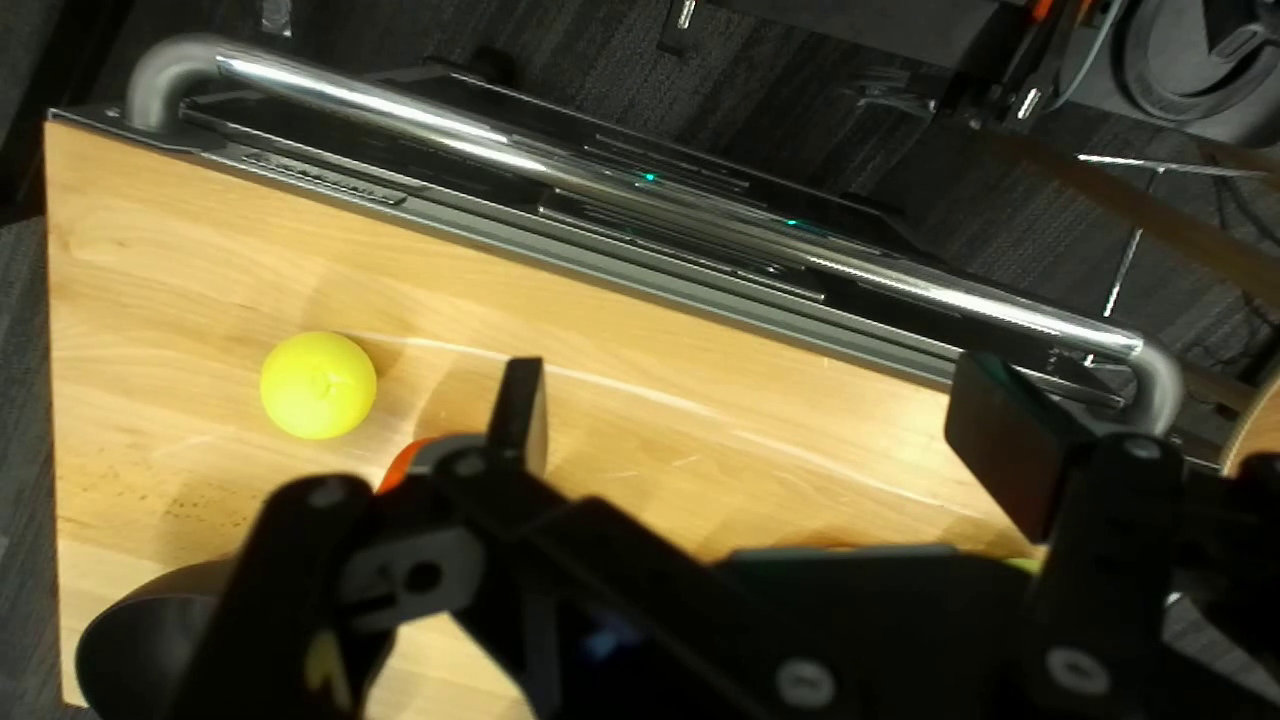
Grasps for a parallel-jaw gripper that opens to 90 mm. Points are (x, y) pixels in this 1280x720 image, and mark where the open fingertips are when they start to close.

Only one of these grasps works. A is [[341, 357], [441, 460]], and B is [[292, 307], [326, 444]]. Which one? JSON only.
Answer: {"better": "B", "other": "finger_hits_object"}

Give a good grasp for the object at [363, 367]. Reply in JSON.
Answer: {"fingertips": [[270, 325], [380, 427]]}

